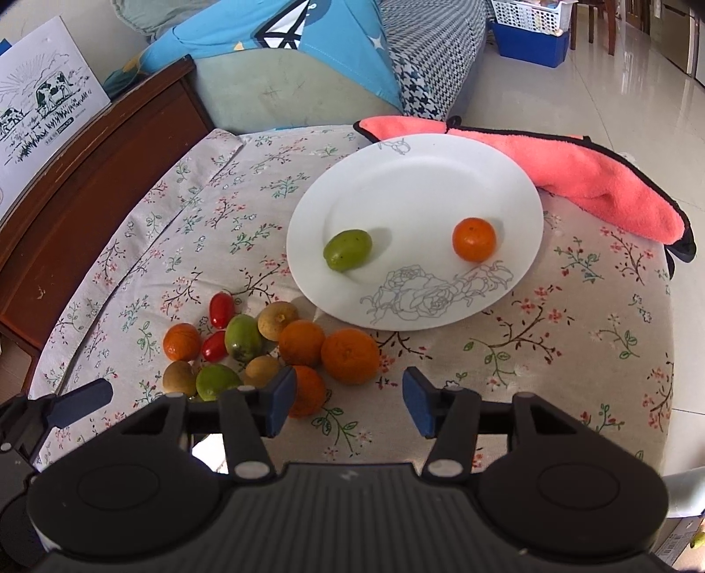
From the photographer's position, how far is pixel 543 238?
21.6 centimetres

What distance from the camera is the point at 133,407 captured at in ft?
0.76

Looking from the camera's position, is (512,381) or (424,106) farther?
(424,106)

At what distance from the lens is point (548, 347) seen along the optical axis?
0.17m

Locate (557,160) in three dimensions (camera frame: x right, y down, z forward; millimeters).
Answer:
(168, -109, 206)

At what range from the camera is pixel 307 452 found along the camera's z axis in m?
0.18

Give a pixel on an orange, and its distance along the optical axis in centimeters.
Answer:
(306, 390), 17.8 centimeters

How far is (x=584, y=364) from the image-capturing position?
0.16m

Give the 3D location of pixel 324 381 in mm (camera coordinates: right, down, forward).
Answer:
(-14, 53, 201)

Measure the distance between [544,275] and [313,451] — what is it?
192 millimetres

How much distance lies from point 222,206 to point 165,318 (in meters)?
0.15

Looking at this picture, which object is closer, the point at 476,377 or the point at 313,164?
the point at 476,377

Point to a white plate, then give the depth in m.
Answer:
(419,176), 0.271 m

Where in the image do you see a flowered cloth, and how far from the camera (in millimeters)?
[551,335], 176 millimeters

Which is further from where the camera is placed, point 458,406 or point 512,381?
point 512,381

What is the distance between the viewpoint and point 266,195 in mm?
346

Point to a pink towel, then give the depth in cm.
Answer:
[595,185], 19.9 cm

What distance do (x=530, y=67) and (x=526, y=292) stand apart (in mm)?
1577

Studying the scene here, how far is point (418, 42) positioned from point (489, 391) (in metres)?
0.63

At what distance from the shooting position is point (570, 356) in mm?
165

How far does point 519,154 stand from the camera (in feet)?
0.74
